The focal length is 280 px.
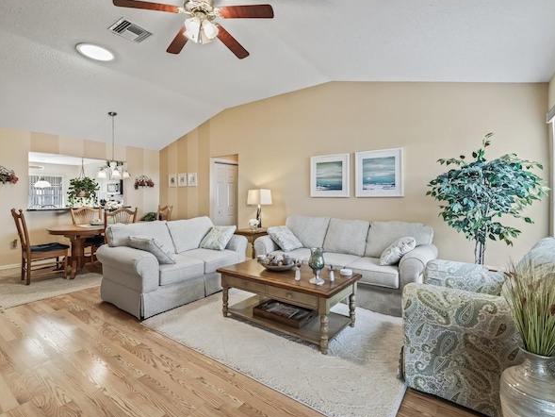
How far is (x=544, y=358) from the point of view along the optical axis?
1.14 metres

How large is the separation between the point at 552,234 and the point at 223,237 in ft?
12.4

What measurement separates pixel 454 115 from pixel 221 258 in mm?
3439

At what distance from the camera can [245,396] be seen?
1751 millimetres

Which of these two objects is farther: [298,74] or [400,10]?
[298,74]

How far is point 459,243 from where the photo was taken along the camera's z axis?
342 cm

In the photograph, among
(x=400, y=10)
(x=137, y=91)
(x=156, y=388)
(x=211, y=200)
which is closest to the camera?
(x=156, y=388)

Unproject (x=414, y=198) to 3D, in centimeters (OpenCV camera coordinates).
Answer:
(185, -14, 369)

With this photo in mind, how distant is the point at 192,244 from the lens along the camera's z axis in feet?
12.9

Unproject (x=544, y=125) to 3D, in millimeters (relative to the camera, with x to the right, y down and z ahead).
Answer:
(2933, -917, 2945)

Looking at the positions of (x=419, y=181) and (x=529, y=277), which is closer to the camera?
(x=529, y=277)

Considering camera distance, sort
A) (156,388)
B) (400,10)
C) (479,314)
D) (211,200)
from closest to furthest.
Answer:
(479,314), (156,388), (400,10), (211,200)

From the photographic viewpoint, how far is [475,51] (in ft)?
8.24

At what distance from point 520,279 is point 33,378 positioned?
2941mm

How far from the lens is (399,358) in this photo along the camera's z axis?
1899 mm

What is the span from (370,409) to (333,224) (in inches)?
102

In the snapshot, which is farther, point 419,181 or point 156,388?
point 419,181

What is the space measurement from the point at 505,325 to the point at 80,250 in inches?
204

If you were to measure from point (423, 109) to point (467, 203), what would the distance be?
1549 millimetres

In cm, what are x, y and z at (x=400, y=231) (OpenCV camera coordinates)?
(156, 29, 345)

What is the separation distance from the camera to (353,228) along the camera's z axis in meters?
3.77

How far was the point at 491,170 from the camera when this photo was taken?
102 inches

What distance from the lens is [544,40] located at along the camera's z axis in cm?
217
